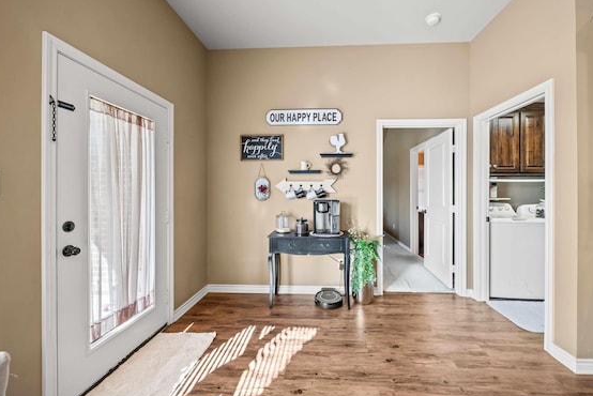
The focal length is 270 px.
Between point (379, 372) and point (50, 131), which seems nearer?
point (50, 131)

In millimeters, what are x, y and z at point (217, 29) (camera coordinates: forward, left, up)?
(2911, 836, 1822)

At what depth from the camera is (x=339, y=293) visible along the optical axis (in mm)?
3107

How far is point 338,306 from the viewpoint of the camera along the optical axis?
288cm

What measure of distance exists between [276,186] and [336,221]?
2.74 feet

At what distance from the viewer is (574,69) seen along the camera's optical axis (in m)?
1.71

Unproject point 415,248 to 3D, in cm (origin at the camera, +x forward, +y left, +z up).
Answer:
(527, -241, -101)

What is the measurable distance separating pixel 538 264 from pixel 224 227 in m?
3.64

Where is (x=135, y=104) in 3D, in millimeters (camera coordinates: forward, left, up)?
(2165, 1246, 735)

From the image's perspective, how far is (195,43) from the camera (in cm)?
306

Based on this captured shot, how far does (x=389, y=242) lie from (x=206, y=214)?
4.69 metres

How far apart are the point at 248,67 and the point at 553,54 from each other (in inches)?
115

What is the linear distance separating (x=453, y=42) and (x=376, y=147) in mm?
1510

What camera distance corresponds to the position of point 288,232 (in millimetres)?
3087

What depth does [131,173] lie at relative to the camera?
2150mm

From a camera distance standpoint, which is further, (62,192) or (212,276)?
(212,276)

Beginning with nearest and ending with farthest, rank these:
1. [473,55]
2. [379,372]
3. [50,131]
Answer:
[50,131] < [379,372] < [473,55]

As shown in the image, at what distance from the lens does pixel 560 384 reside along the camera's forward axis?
5.53ft

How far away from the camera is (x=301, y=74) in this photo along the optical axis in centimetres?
320

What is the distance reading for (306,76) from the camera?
126 inches

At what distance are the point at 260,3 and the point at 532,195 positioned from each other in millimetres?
4084

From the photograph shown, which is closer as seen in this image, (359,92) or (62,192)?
(62,192)

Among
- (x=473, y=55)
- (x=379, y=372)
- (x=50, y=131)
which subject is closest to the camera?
(x=50, y=131)
